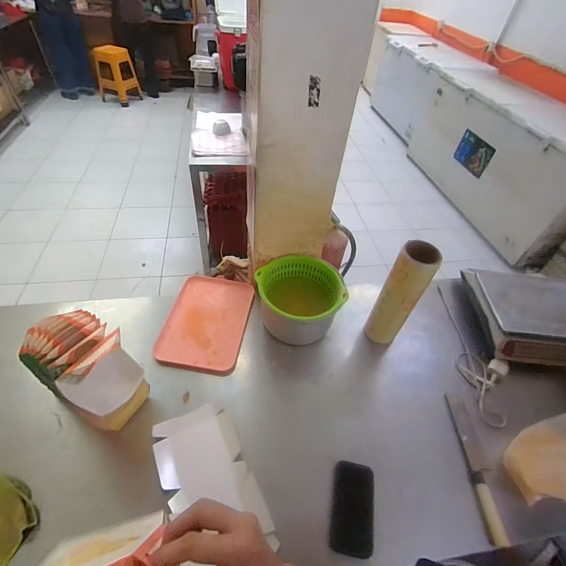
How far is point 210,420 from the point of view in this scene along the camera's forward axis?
0.734m

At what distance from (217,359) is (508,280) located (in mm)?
948

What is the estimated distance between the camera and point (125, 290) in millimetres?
2122

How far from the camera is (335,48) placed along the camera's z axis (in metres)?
0.583

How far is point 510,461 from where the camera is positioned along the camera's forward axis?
0.737m

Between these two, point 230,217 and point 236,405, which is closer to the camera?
point 236,405

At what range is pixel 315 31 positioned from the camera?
0.561 m

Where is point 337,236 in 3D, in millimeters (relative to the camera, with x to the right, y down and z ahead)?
(181, -155, 1062)

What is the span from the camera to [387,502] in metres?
0.676

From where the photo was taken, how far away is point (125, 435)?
2.367 feet

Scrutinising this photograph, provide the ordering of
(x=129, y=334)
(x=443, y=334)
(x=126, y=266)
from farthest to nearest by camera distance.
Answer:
1. (x=126, y=266)
2. (x=443, y=334)
3. (x=129, y=334)

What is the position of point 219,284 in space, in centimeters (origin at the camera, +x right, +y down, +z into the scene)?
(-20.4, 0.5, 102.4)

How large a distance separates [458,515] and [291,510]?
368mm

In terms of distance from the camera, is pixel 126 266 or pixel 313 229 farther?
pixel 126 266

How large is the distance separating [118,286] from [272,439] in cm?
179.2

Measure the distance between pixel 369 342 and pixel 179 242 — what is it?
1818 mm

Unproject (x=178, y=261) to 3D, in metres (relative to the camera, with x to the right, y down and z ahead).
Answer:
(-0.779, -0.159, 2.376)

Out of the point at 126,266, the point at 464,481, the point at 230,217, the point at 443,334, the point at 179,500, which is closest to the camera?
the point at 179,500

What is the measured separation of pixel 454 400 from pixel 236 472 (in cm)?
58.9

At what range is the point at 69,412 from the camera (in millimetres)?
726

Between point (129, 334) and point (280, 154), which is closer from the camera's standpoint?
point (280, 154)

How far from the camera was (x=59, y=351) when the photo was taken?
0.507 metres

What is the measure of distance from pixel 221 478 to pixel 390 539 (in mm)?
362
